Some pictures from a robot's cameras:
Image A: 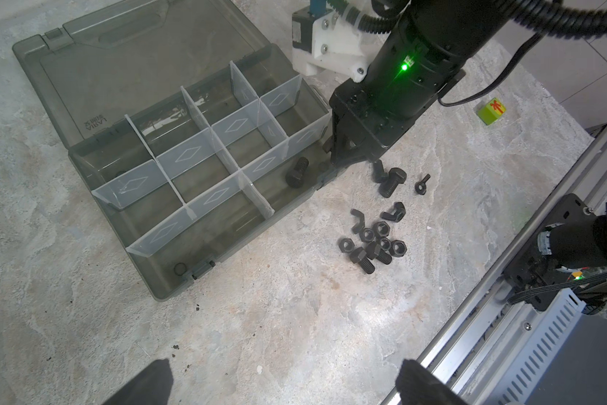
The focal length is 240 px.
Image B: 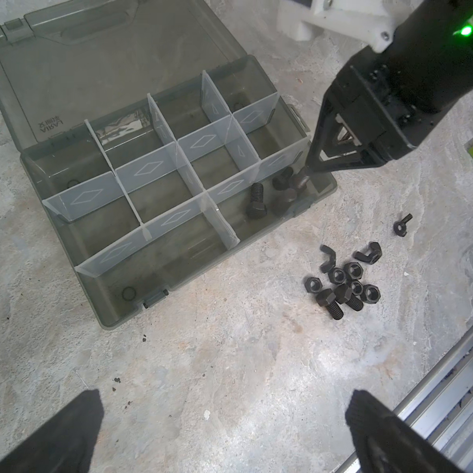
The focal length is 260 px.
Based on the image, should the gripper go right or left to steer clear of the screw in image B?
left
